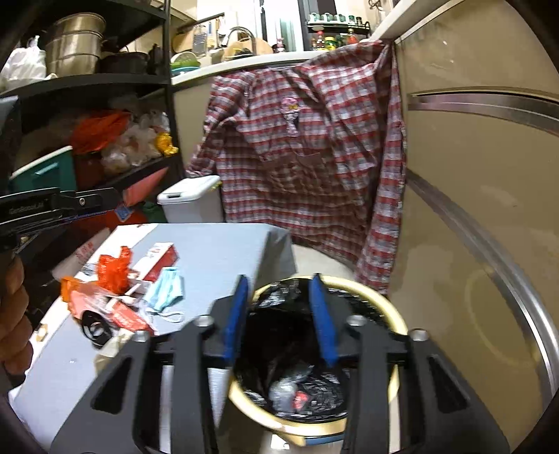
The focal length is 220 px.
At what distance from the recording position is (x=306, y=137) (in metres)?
0.658

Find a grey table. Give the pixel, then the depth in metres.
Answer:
(217, 251), 0.437 metres

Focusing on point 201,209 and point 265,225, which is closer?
point 265,225

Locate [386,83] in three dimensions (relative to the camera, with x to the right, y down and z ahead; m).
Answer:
(0.274, -0.371, 0.405)

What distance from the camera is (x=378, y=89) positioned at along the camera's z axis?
16.38 inches

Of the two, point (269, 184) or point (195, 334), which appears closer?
point (195, 334)

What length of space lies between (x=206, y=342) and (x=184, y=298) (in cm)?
30.0

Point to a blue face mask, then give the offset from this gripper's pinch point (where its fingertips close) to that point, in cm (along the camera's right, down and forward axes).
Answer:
(168, 290), offset (-18.8, 6.6, 18.8)

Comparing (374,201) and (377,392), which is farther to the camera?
(374,201)

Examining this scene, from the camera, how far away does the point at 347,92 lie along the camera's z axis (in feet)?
1.471

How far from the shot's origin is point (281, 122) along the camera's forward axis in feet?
2.452

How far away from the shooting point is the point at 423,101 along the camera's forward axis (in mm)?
286

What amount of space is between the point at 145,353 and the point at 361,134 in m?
0.568

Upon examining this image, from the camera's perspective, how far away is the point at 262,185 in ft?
2.995

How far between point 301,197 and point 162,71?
86.3 centimetres

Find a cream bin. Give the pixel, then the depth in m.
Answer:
[391, 314], 0.288 m

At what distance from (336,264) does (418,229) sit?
0.499m

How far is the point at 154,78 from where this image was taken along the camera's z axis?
0.591 m

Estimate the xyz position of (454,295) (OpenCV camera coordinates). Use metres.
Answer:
(0.260, 0.099, 0.229)

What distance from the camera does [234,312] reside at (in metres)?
0.084
